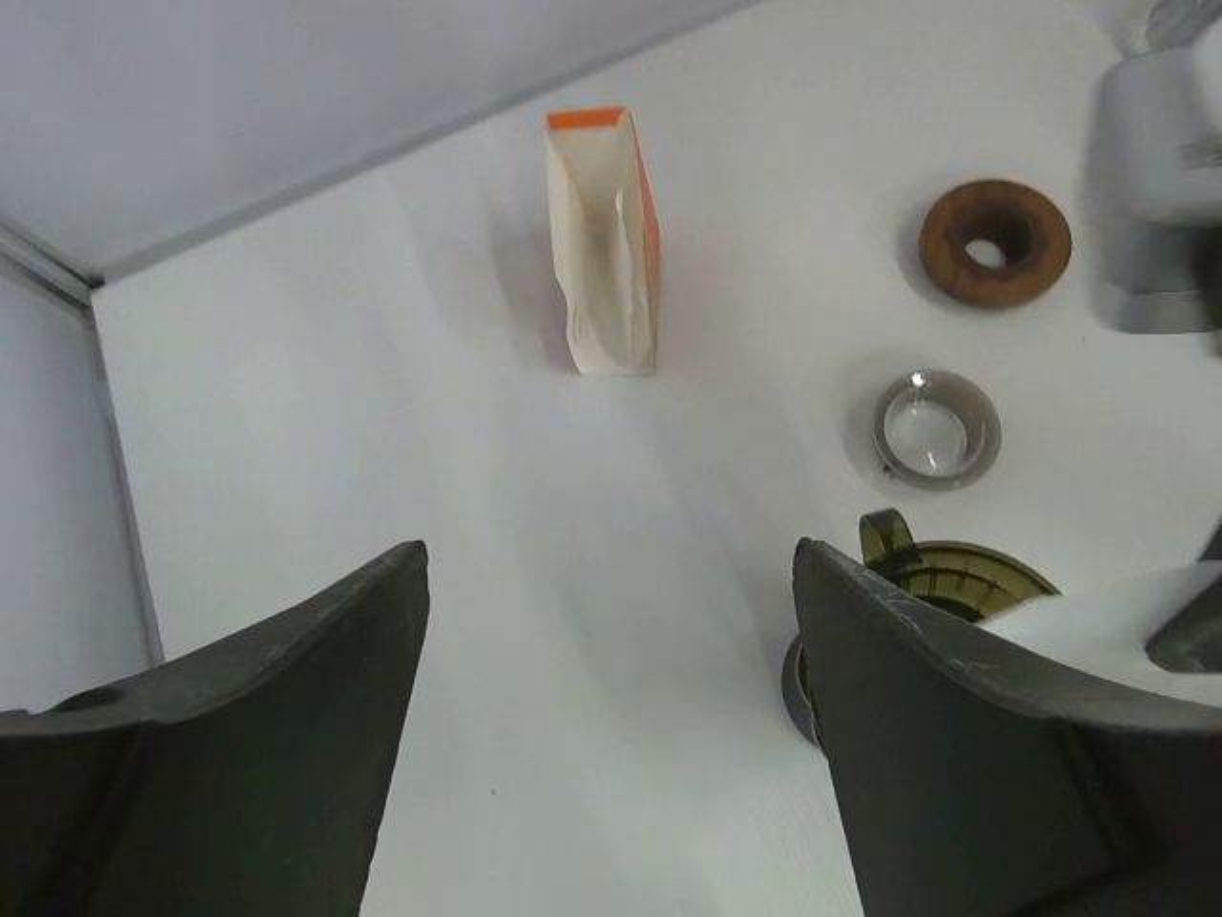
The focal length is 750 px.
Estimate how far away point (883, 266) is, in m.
0.550
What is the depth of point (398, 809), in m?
0.479
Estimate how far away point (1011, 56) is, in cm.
59.1
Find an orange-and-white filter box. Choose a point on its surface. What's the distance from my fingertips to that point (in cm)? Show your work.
Where the fingertips would meet: pixel (608, 553), depth ≈ 14.9 cm
Orange-and-white filter box: pixel (610, 268), depth ≈ 50.9 cm
Forward = object depth − fingertip depth = 50.9 − 14.9 = 36.0 cm
Right of the fingertips ≈ -0.3 cm
Down from the fingertips ≈ -15.1 cm
Distance = √(forward² + right² + down²) = √(36.0² + (-0.3)² + (-15.1)²) = 39.0 cm
